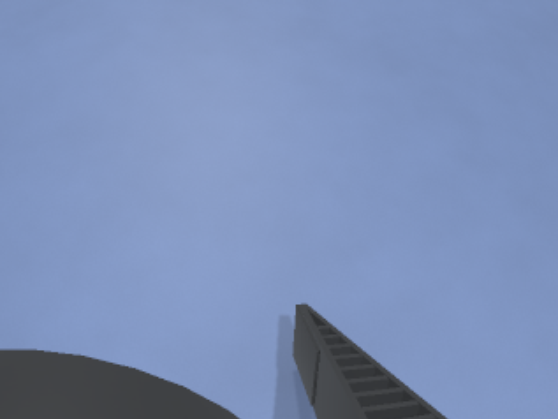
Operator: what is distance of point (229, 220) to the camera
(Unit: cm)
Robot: 19.0 centimetres
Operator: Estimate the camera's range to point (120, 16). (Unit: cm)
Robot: 25.7 centimetres
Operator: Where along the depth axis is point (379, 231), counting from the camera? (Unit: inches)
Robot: 7.6 inches
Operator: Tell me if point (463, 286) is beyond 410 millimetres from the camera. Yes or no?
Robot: no
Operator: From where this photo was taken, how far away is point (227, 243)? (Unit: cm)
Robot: 18.4 centimetres
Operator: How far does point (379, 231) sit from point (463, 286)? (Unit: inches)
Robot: 1.5 inches
